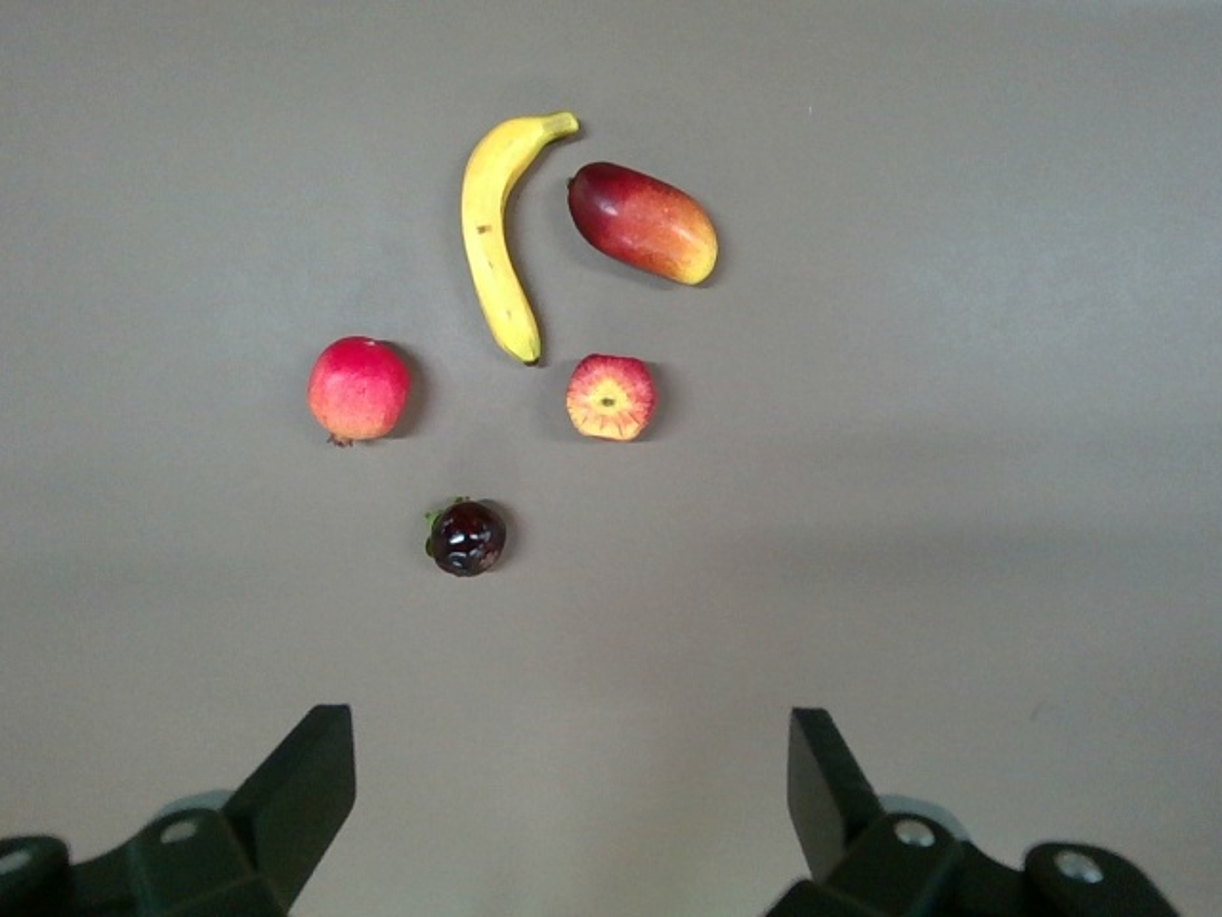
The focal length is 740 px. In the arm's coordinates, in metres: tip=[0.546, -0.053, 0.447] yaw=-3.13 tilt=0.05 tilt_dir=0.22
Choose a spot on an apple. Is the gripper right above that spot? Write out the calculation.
Apple: pixel (611, 396)
Where the gripper would land: (634, 487)
Offset right in the picture ≈ -0.013 m
Offset up in the picture ≈ 0.075 m
Picture right, in the arm's axes = (cos(yaw), sin(yaw)) = (cos(-3.13), sin(-3.13)) = (-1.000, -0.012)
Picture up, in the arm's axes = (-sin(yaw), cos(yaw)) = (0.012, -1.000)
Move = offset right · picture right + offset up · picture up = -0.013 · (-1.000, -0.012) + 0.075 · (0.012, -1.000) = (0.014, -0.075) m
New position = tip + move = (0.546, -0.053) + (0.014, -0.075) = (0.560, -0.128) m
Distance to move = √(0.014² + (-0.075)²) = 0.076 m
Lined up (within 0.02 m)? 0.076 ≥ 0.02, so no
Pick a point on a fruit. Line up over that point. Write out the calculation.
Fruit: pixel (466, 539)
Where the gripper would land: (634, 487)
Offset right in the picture ≈ -0.130 m
Offset up in the picture ≈ -0.034 m
Picture right, in the arm's axes = (cos(yaw), sin(yaw)) = (cos(-3.13), sin(-3.13)) = (-1.000, -0.012)
Picture up, in the arm's axes = (-sin(yaw), cos(yaw)) = (0.012, -1.000)
Move = offset right · picture right + offset up · picture up = -0.130 · (-1.000, -0.012) + (-0.034) · (0.012, -1.000) = (0.130, 0.036) m
New position = tip + move = (0.546, -0.053) + (0.130, 0.036) = (0.676, -0.017) m
Distance to move = √(0.130² + 0.036²) = 0.135 m
Lined up before the move (within 0.02 m)? 0.135 ≥ 0.02, so no
